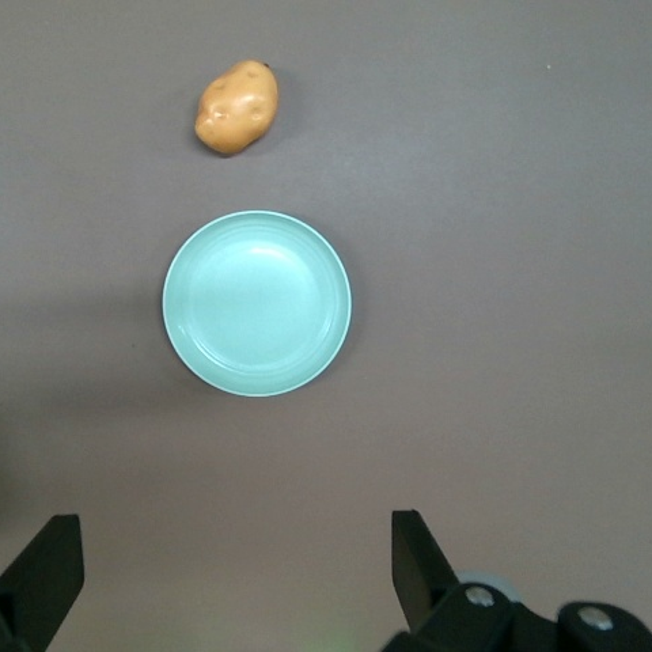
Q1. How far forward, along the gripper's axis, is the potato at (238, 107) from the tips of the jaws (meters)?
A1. 0.367

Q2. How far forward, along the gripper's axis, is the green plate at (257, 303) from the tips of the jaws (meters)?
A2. 0.420

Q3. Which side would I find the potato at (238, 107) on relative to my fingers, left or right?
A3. left

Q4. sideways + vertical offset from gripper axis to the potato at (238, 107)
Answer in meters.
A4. left by 0.027, up by 0.215

